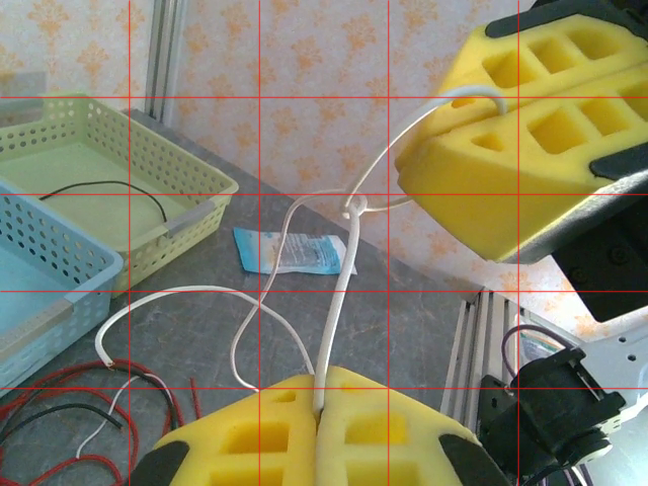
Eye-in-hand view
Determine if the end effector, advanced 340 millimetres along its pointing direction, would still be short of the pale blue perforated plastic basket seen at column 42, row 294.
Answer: no
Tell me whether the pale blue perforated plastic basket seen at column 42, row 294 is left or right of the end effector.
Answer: left
